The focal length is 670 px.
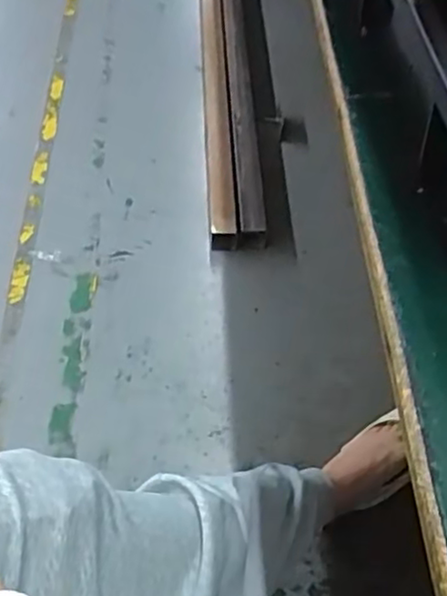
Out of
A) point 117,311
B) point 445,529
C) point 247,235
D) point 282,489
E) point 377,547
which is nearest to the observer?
point 445,529

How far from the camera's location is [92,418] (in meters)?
1.072

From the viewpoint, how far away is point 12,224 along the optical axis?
1.349m

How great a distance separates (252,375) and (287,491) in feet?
1.165

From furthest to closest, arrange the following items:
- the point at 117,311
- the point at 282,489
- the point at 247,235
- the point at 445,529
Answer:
the point at 247,235 → the point at 117,311 → the point at 282,489 → the point at 445,529

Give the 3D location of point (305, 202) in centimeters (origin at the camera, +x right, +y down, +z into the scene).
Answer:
(16.9, -19.5, 141.5)

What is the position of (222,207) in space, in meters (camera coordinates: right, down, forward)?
(-0.002, -0.174, 1.325)

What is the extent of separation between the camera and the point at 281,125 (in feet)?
4.952

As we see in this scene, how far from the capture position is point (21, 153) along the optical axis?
4.810 ft

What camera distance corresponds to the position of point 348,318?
1178 mm

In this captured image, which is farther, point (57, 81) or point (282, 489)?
point (57, 81)

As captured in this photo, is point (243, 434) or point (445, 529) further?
point (243, 434)

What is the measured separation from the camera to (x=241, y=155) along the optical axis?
130.8 cm

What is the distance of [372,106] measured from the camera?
1.424ft

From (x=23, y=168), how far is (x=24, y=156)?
4.3 centimetres

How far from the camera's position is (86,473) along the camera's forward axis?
53.1cm

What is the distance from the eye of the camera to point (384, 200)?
1.222ft

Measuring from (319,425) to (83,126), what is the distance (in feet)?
2.958

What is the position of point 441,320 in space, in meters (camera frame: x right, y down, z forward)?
(0.103, 0.011, 0.319)

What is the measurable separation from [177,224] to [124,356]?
310 mm

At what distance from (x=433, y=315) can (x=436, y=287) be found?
1.7 centimetres

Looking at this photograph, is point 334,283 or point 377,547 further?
point 334,283

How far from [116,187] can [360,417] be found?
70.6cm
